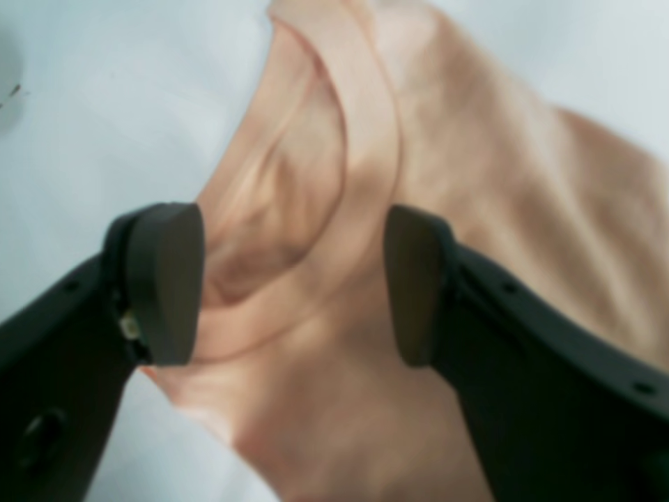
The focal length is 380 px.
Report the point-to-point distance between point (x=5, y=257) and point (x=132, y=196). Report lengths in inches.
Going straight from point (x=5, y=257) to point (x=132, y=196) covers 3.7 inches.
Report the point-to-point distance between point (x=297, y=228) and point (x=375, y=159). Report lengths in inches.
Going straight from point (x=297, y=228) to point (x=375, y=159) covers 2.1 inches.
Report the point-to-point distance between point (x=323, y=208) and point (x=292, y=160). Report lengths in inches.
Going straight from point (x=323, y=208) to point (x=292, y=160) covers 1.2 inches.
